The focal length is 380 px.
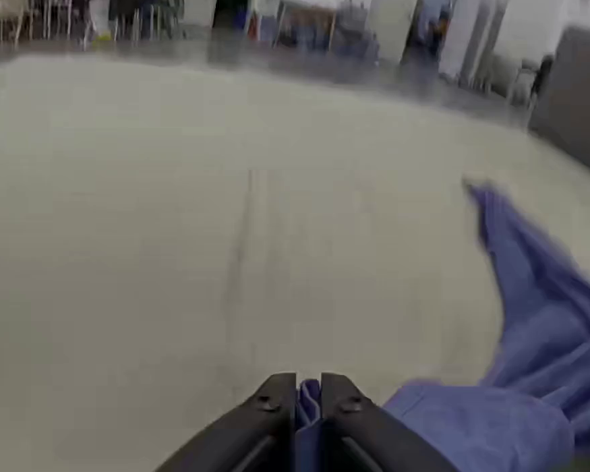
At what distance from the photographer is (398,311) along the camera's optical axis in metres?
0.36

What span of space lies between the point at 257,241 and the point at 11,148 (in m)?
0.43

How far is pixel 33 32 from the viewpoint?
150.93 inches

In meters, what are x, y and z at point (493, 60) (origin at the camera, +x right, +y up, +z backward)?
(3.564, 3.133, -5.781)

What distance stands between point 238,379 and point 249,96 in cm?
75.9

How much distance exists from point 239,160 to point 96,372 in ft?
1.31

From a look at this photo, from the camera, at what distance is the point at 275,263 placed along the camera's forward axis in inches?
15.32

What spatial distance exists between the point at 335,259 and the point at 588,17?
350.12 inches

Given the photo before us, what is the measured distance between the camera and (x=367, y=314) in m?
0.35

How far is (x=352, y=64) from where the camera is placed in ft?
17.55

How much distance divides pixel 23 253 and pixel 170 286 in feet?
0.53

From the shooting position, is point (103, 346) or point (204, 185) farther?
point (204, 185)

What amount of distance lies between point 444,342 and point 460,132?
2.742 feet

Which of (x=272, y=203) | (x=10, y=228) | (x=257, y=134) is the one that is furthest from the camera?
(x=257, y=134)

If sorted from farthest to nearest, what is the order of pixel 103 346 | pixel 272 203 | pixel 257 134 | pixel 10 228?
pixel 257 134 > pixel 272 203 > pixel 10 228 > pixel 103 346

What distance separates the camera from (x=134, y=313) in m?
0.30

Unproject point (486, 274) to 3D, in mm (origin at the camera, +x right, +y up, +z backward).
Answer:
(238, -51, -438)

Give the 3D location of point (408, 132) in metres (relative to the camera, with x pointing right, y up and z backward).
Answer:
(0.276, 0.250, -0.879)

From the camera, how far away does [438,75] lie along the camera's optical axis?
6.51m

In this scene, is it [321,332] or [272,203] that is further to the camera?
[272,203]

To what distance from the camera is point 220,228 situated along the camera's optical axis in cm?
42.2

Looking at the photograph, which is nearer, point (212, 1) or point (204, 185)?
point (204, 185)

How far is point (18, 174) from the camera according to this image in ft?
1.42
